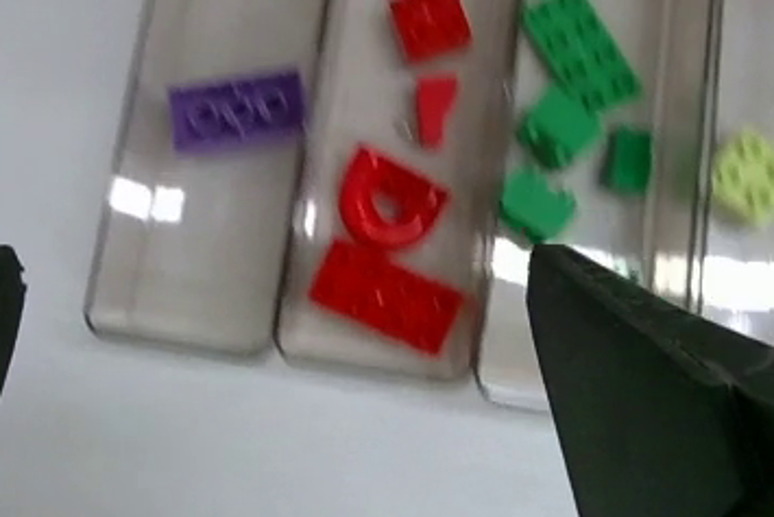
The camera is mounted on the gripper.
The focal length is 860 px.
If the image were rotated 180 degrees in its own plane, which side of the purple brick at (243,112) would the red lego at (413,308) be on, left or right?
Left
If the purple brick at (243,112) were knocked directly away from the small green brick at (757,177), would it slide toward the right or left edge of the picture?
Left
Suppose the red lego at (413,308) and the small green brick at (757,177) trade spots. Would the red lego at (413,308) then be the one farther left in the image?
No
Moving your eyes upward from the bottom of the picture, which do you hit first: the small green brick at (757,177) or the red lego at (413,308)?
The red lego
